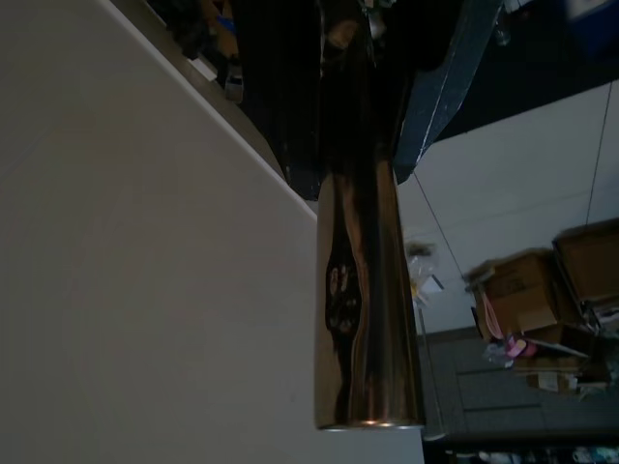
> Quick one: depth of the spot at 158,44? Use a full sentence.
The spot at 158,44 has a depth from the camera of 71.6 cm.
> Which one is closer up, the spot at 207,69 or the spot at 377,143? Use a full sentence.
When the spot at 207,69 and the spot at 377,143 are compared by distance to the camera, the closer is the spot at 377,143.
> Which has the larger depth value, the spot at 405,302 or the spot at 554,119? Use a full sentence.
In this photo, of the spot at 405,302 and the spot at 554,119, the more distant one is the spot at 554,119.
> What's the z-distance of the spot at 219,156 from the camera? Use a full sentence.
In this image, the depth of the spot at 219,156 is roughly 81.5 cm.
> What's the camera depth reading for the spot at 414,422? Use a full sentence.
From where the picture was taken, the spot at 414,422 is about 7.2 cm away.
